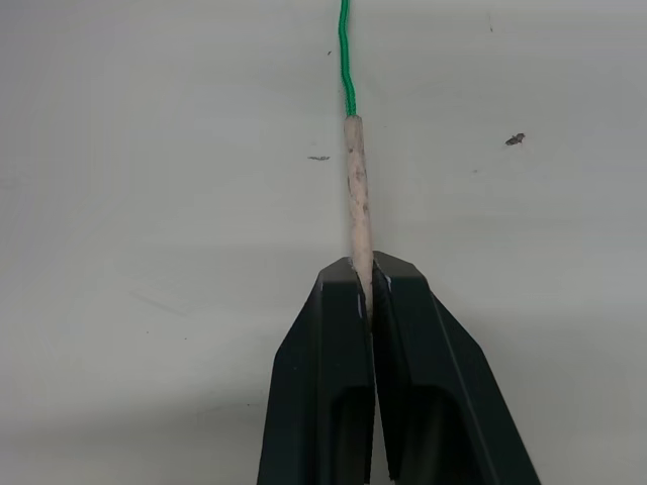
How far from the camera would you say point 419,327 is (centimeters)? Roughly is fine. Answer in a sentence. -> Measured from the camera, point 419,327 is 7 centimeters away.
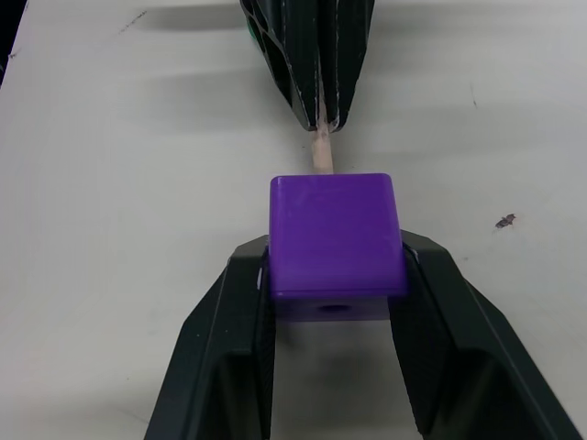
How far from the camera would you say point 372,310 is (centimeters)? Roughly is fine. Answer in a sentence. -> Measured from the camera, point 372,310 is 8 centimeters away.
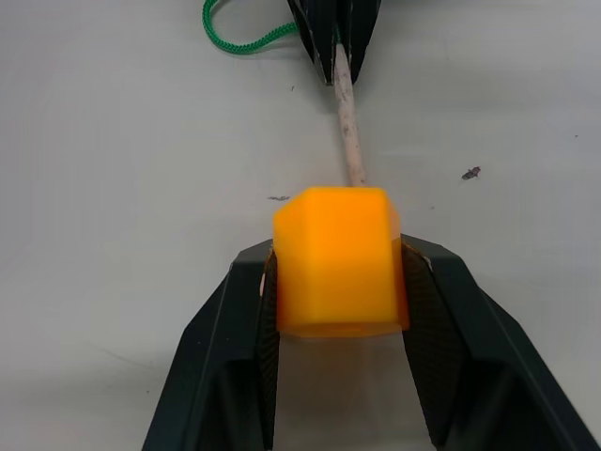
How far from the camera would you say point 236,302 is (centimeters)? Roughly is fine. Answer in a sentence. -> Measured from the camera, point 236,302 is 7 centimeters away.
